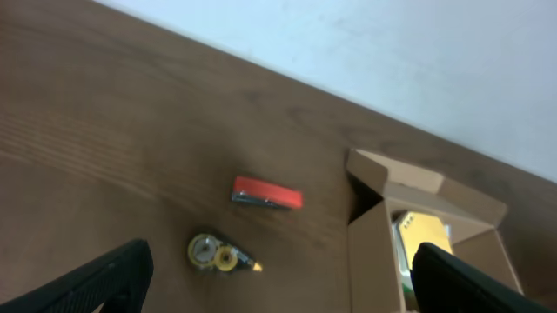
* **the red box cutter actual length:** 100 millimeters
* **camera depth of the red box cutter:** 386 millimeters
